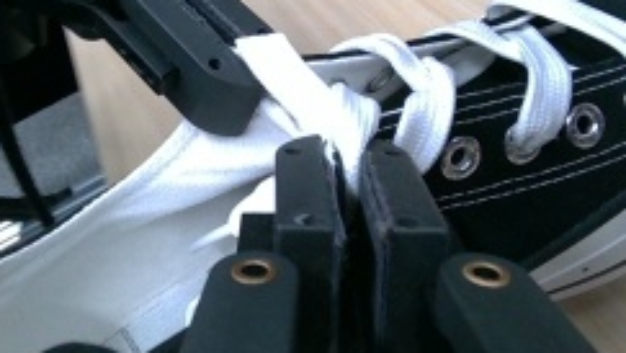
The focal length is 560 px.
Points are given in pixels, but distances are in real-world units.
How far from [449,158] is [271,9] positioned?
0.770 feet

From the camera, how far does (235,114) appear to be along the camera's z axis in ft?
0.394

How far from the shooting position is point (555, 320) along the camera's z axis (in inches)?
2.49

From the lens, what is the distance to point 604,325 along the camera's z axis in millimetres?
180

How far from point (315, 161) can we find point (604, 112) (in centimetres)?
7.6

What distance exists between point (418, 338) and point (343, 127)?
0.047 m

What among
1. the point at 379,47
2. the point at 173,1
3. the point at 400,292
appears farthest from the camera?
the point at 379,47

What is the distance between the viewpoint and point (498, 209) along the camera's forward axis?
13.6cm

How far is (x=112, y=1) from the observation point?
0.136 m

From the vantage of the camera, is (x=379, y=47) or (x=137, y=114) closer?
(x=379, y=47)

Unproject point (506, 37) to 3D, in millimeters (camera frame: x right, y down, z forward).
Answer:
(49, -36, 144)

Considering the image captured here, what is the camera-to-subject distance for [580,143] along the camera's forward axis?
132mm

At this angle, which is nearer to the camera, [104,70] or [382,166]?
[382,166]

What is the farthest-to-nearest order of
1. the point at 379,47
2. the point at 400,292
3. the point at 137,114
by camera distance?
the point at 137,114 > the point at 379,47 > the point at 400,292

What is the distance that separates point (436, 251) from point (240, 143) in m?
0.070

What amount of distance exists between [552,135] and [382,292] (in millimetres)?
74

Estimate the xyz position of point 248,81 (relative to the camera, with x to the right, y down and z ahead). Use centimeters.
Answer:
(-1.3, -1.9, 11.2)

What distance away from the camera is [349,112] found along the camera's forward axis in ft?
0.385

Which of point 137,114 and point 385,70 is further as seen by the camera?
point 137,114

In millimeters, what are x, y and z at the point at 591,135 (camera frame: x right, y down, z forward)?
(64, -10, 131)

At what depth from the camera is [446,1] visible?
0.293 m

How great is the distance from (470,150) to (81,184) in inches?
46.84

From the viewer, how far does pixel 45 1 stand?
13.2 centimetres
